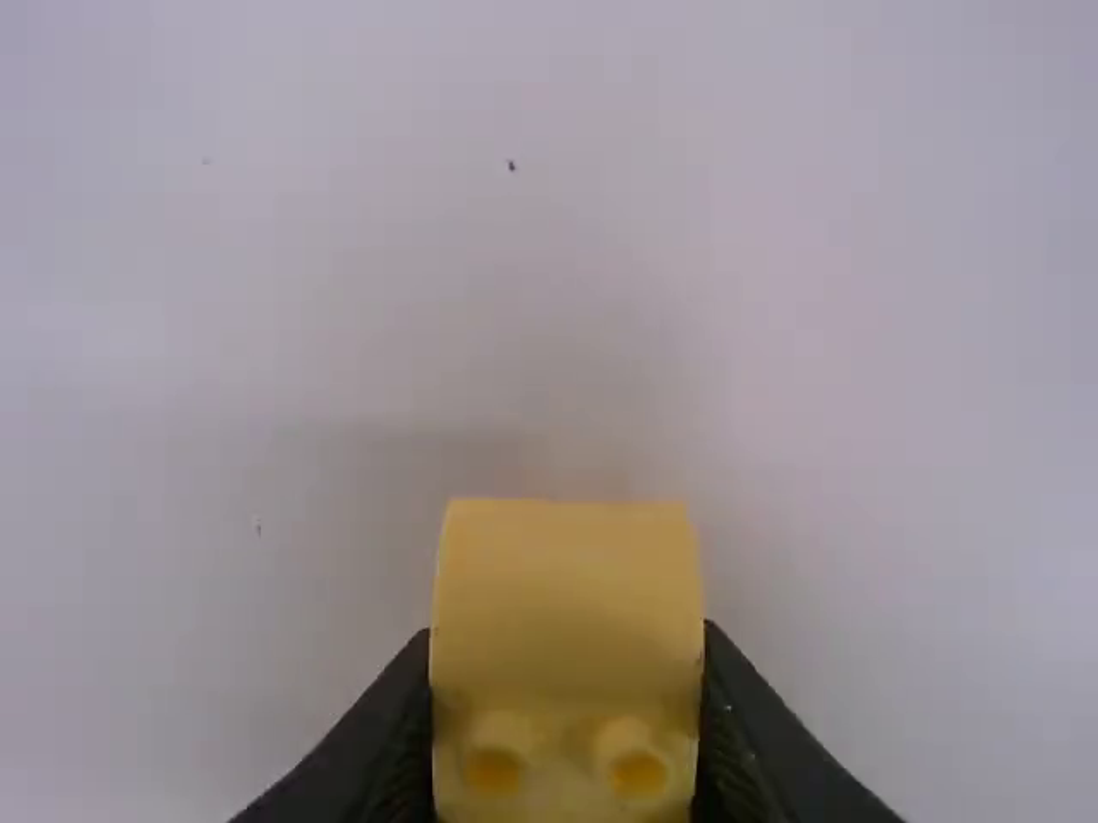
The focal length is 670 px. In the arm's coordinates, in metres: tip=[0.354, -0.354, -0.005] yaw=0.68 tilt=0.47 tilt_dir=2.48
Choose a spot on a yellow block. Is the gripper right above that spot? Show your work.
Yellow block: at (567, 592)
Spot straight below the gripper: (567, 660)
Gap right in the picture ≈ 0.001 m
Gap up in the picture ≈ 0.014 m
Picture right, in the arm's axes = (cos(yaw), sin(yaw)) = (cos(0.68), sin(0.68)) = (0.778, 0.629)
Picture up, in the arm's axes = (-sin(yaw), cos(yaw)) = (-0.629, 0.778)
Move = gap right · picture right + gap up · picture up = 0.001 · (0.778, 0.629) + 0.014 · (-0.629, 0.778) = (-0.008, 0.012) m
Target = tip + move = (0.354, -0.354) + (-0.008, 0.012) = (0.346, -0.342) m
Distance to move = √((-0.008)² + 0.012²) = 0.014 m
Lined up (within 0.02 m)? 0.014 < 0.02, so yes
